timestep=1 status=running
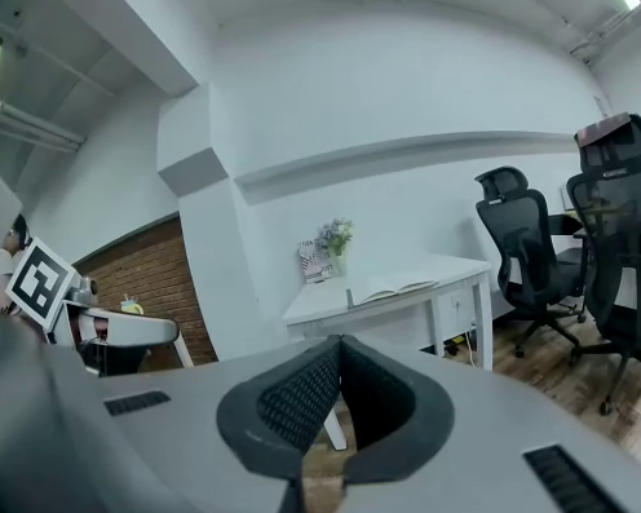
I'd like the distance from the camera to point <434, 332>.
Approximately 117.8 cm

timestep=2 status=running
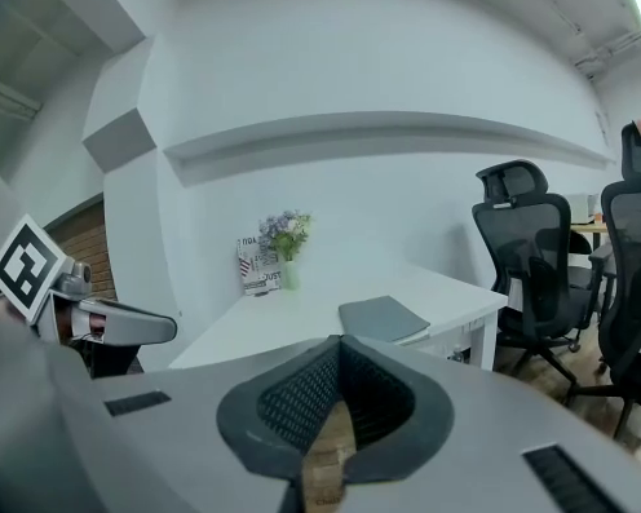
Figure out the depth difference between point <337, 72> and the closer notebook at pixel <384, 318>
Approximately 26.1 cm

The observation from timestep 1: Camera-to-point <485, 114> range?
Approximately 91.3 cm

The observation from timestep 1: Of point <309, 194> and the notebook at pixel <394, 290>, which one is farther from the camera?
Point <309, 194>

